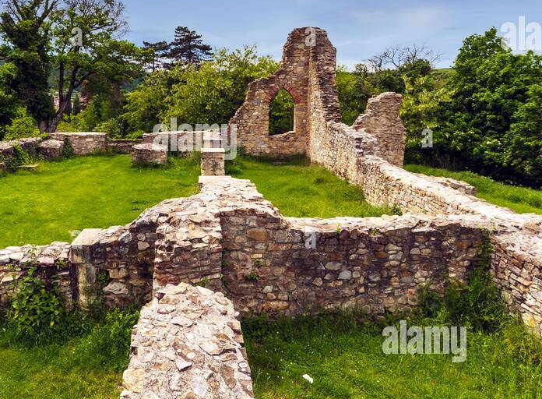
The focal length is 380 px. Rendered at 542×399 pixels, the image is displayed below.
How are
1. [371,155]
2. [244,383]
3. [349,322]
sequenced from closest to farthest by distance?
1. [244,383]
2. [349,322]
3. [371,155]

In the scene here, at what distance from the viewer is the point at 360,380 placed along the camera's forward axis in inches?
216

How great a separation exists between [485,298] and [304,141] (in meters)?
15.7

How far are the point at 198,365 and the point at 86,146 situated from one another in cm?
2008

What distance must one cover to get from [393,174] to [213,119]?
14.2 m

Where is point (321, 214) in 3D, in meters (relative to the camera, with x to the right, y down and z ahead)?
(1.28, 0.39, 11.55)

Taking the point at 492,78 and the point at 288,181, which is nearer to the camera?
the point at 288,181

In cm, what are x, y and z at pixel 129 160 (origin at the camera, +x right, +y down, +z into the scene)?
(-766, -208, 1918)

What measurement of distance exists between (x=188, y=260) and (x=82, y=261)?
5.95ft

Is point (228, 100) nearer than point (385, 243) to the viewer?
No

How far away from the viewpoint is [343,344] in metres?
6.20

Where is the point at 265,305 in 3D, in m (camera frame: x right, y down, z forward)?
(-0.18, 1.69, 6.37)

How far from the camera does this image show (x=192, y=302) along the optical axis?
16.0 feet

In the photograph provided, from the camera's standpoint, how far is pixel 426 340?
21.3 feet

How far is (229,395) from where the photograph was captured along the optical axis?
3507 millimetres

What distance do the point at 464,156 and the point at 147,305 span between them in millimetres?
25216

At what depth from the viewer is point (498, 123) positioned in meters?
24.9

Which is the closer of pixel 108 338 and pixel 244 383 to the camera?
pixel 244 383

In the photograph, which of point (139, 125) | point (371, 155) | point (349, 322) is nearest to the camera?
point (349, 322)

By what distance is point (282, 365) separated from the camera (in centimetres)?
554

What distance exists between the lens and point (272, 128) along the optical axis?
26.1 meters

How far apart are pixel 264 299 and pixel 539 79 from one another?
24.5 metres

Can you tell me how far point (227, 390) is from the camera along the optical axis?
357cm
